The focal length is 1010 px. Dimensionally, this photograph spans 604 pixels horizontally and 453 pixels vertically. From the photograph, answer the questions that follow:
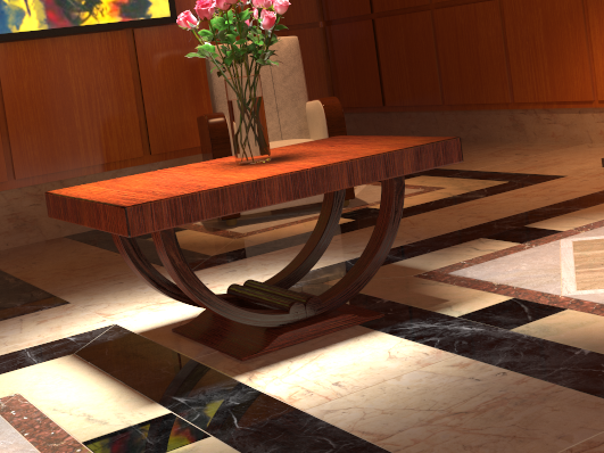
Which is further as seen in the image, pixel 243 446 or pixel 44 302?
pixel 44 302

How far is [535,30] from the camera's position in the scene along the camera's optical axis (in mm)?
6812

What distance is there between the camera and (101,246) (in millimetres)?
5337

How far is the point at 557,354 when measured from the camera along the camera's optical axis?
8.87 feet

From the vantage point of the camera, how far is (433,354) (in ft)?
9.36

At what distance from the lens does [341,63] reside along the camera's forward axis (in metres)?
8.97

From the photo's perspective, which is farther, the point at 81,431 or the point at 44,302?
the point at 44,302

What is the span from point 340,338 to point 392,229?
43 centimetres

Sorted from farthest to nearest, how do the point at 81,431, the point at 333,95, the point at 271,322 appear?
the point at 333,95, the point at 271,322, the point at 81,431

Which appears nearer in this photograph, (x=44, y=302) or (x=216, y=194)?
(x=216, y=194)

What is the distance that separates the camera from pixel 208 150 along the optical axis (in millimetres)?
5411

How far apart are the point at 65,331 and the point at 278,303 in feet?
2.95

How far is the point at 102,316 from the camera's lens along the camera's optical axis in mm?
3833

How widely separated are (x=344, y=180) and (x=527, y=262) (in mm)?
1007

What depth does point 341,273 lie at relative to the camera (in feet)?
13.0

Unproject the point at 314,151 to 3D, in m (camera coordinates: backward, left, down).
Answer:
(-3.42, -0.04, -0.25)

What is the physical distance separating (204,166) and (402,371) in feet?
3.54

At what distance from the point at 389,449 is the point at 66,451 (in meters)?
0.81

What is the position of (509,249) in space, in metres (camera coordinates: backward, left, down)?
(-3.96, -0.81, 0.09)

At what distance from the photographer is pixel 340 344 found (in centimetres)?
307

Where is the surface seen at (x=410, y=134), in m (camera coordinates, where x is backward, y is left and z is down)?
(-8.41, -0.91, -0.77)

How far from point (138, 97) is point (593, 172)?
2656 millimetres

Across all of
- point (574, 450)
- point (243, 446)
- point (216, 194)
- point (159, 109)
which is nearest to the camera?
point (574, 450)
